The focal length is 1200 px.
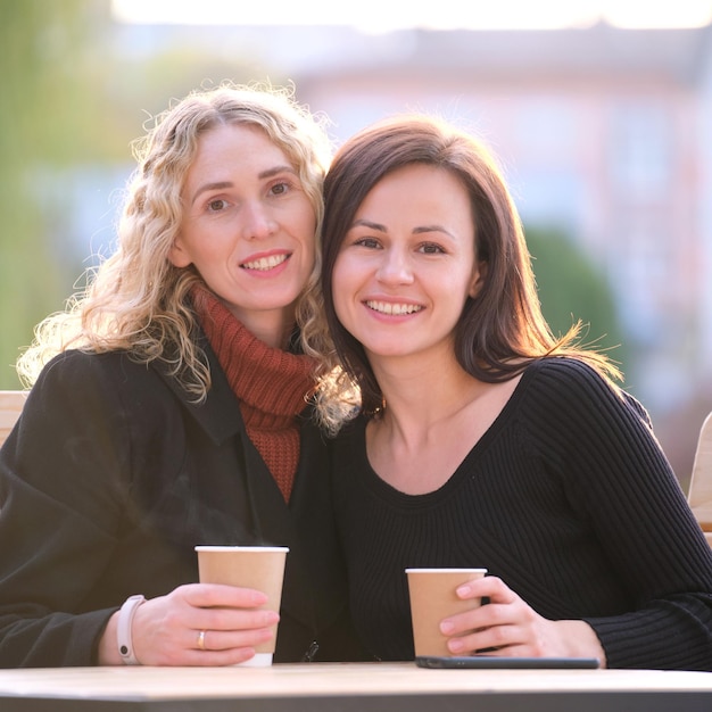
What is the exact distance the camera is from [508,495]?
2377 millimetres

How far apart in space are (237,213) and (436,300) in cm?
49

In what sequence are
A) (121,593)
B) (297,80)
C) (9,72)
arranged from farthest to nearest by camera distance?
(297,80), (9,72), (121,593)

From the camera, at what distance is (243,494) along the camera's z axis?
2508mm

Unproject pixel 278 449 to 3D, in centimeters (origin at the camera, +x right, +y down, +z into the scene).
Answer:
(-17, 21, 265)

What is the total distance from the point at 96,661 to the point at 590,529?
0.97m

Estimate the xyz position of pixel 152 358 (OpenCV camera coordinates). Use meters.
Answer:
(-0.42, 0.01, 2.50)

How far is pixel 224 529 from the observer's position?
2.46 metres

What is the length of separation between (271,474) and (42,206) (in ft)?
33.8

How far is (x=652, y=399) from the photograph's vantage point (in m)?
24.1

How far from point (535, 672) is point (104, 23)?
11.8 metres

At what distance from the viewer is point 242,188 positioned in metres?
2.63

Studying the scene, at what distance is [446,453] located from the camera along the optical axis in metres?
2.52

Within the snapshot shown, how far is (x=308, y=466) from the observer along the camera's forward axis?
2.67 metres

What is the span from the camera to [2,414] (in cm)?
276

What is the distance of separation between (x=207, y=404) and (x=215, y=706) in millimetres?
1283

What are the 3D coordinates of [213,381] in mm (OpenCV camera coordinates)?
(-303, 54, 2555)

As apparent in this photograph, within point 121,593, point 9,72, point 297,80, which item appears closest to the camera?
point 121,593

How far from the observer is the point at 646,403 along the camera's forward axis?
2336cm

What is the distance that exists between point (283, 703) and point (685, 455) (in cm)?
2271

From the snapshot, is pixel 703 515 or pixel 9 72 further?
pixel 9 72

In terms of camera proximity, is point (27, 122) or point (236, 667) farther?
point (27, 122)

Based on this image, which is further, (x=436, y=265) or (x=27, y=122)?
(x=27, y=122)
